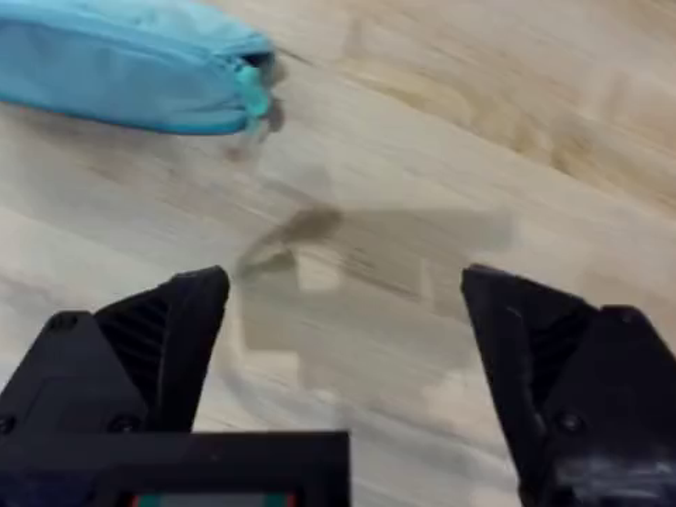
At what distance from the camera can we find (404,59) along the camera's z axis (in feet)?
1.262

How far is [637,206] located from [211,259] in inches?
13.03

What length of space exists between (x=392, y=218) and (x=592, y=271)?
0.534 feet

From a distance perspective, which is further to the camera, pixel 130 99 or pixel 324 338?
pixel 324 338

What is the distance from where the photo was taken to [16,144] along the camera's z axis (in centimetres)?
36.9

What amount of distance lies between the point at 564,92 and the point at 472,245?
13.8 centimetres

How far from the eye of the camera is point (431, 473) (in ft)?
1.308

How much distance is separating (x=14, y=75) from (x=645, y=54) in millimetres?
452

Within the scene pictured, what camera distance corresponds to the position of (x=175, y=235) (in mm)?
379

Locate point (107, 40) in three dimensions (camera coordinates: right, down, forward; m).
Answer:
(-0.127, -0.118, 0.284)

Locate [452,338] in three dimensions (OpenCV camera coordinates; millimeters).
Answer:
(88, 65, 396)

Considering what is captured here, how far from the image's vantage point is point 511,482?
0.404 metres

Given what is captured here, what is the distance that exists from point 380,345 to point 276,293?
8.8 cm

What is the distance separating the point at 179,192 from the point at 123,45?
0.117m

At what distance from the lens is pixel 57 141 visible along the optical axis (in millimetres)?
371

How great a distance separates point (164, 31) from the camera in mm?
286

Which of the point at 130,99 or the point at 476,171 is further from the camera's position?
the point at 476,171

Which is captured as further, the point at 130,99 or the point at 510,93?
the point at 510,93

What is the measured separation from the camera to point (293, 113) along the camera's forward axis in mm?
381

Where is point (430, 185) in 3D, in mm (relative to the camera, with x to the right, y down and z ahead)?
(70, -52, 390)

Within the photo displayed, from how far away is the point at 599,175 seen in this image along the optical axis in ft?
1.307
